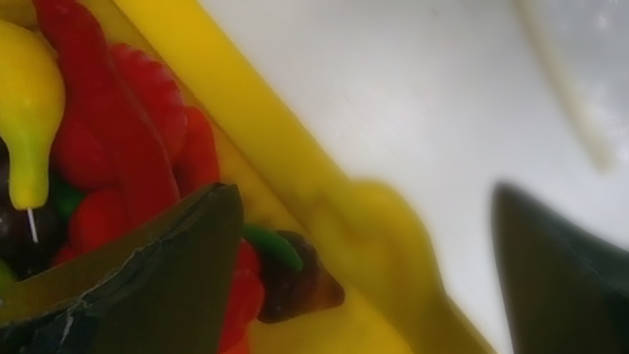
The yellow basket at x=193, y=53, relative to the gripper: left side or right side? left
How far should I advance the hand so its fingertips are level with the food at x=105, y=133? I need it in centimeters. 7.3 cm
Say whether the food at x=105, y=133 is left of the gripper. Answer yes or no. yes
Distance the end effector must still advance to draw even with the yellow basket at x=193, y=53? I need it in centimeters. 1.3 cm
